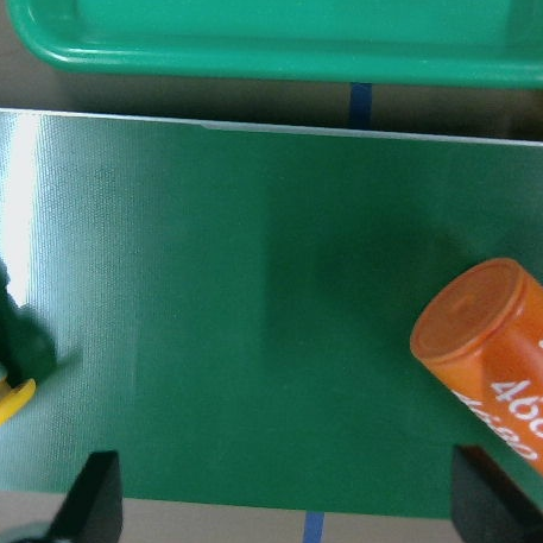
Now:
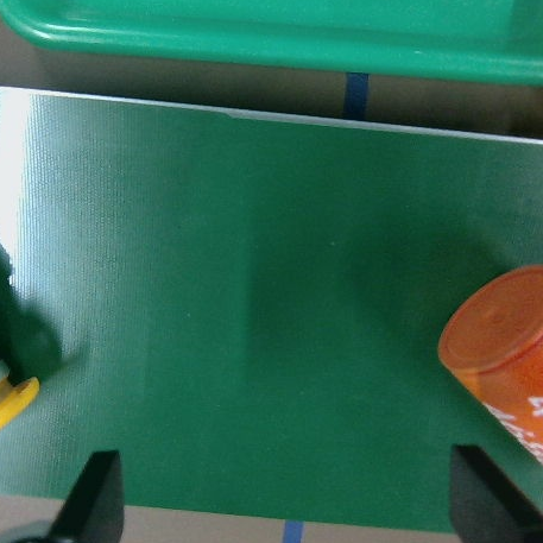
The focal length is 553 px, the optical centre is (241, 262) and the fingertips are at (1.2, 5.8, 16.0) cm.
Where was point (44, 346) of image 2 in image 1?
[40, 349]
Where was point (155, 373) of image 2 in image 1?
[145, 373]
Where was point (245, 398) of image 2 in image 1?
[232, 394]
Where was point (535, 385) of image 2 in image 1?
[497, 371]
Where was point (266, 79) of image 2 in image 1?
[274, 92]
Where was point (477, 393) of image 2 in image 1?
[445, 381]
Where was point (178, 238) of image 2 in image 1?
[169, 246]
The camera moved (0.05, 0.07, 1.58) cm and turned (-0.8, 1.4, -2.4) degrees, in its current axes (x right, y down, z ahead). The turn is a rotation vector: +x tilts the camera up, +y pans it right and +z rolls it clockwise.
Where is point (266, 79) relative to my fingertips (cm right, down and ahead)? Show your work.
Match in image 1: (274, 92)
Lens distortion: small
Without the rotation = (274, 92) rotated by (0.8, -1.4, 2.4) degrees = (268, 85)
Disparity in y = 85 - 79 = 6 px, too small to triangulate
Depth by eye ≈ 24.6 cm
Right of the camera = (x - centre x) * depth / focal length = (266 - 241) * 24.6 / 553 = 1.1 cm
Down from the camera = (y - centre y) * depth / focal length = (79 - 262) * 24.6 / 553 = -8.1 cm
From the fingertips = (right, down, depth) - fingertips = (1.1, -8.1, 24.6) - (1.2, 5.8, 16.0) = (-0.1, -13.9, 8.6) cm
Between the fingers? no
